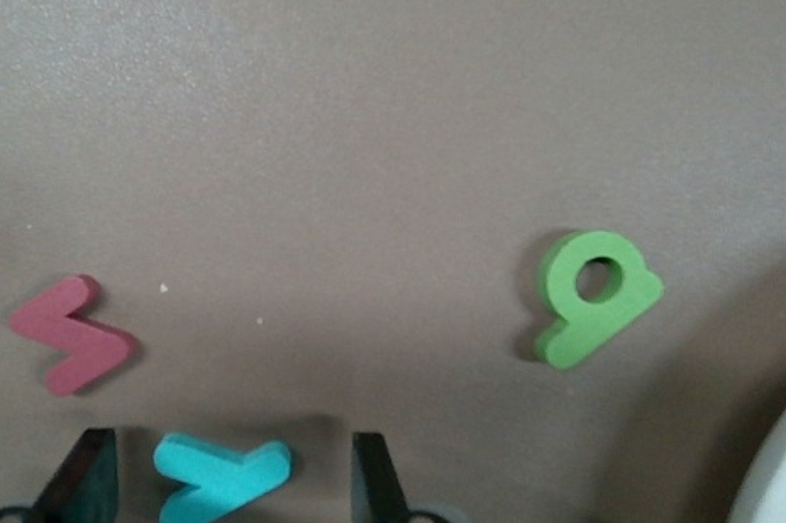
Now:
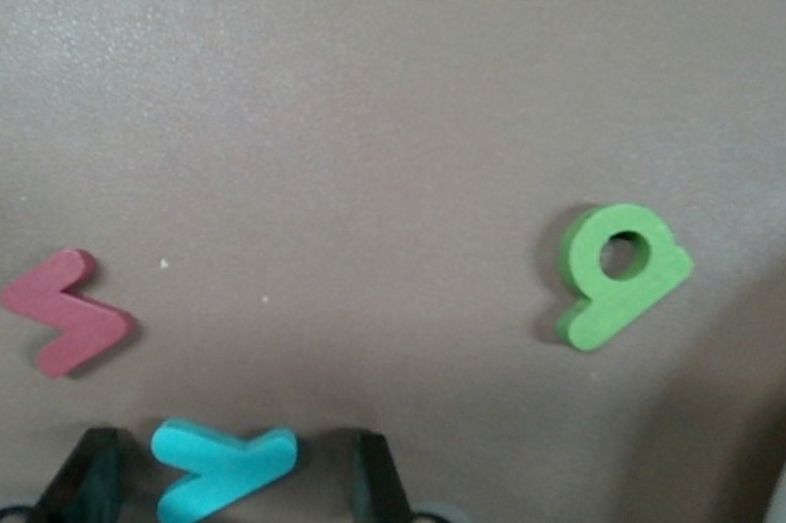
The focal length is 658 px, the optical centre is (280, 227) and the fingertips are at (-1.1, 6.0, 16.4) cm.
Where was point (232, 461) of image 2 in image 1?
[229, 474]
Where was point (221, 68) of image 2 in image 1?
[215, 101]
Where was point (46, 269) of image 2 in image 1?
[52, 295]
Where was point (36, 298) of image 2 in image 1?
[43, 322]
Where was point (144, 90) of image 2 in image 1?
[143, 122]
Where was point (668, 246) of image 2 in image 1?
[640, 270]
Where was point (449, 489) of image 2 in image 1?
[442, 484]
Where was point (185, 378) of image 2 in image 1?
[185, 395]
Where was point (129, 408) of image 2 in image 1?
[132, 423]
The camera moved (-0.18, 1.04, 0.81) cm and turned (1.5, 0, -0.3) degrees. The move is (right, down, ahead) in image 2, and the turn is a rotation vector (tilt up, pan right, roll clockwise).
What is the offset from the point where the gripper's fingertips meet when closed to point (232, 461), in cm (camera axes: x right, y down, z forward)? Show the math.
Same point in image 1: (229, 474)
Lens distortion: small
Without the rotation = (229, 474) rotated by (-1.5, 0, 0.3) degrees = (227, 494)
Parallax in y = 494 − 461 = 33 px
Pixels from centre = 494 − 227 = 267 px
Depth = (focal length × move down − pixels from centre × move ahead) ÷ parallax = (658 × 1.04 − 267 × 0.81) ÷ 33 = (684.32 − 216.27) ÷ 33 = 468.05 ÷ 33 = 14.2 cm
Right of the camera = (x − centre x) × depth ÷ focal length = (232 − 280) × 14.2 ÷ 658 = -1.0 cm
Down from the camera = (y − centre y) × depth ÷ focal length = (461 − 227) × 14.2 ÷ 658 = 5.0 cm
Offset = (right, down, depth) − fingertips = (-1.0, 5.0, 14.2) − (-1.1, 6.0, 16.4) = (0.1, -1.0, -2.2) cm
Would closing now pinch that exact spot? maybe
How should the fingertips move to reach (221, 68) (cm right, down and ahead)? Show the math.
Same point in image 1: (215, 101)
Lens distortion: small
Without the rotation = (215, 101) rotated by (-1.5, 0, 0.3) degrees = (216, 118)
Parallax in y = 118 − 68 = 50 px
Pixels from centre = 118 − 227 = -109 px
Depth = (focal length × move down − pixels from centre × move ahead) ÷ parallax = (658 × 1.04 − (-109) × 0.81) ÷ 50 = (684.32 − (-88.29)) ÷ 50 = 772.61 ÷ 50 = 15.5 cm
Right of the camera = (x − centre x) × depth ÷ focal length = (221 − 280) × 15.5 ÷ 658 = -1.4 cm
Down from the camera = (y − centre y) × depth ÷ focal length = (68 − 227) × 15.5 ÷ 658 = -3.7 cm
Offset = (right, down, depth) − fingertips = (-1.4, -3.7, 15.5) − (-1.1, 6.0, 16.4) = (-0.3, -9.7, -0.9) cm
Would closing now pinch that exact spot? no
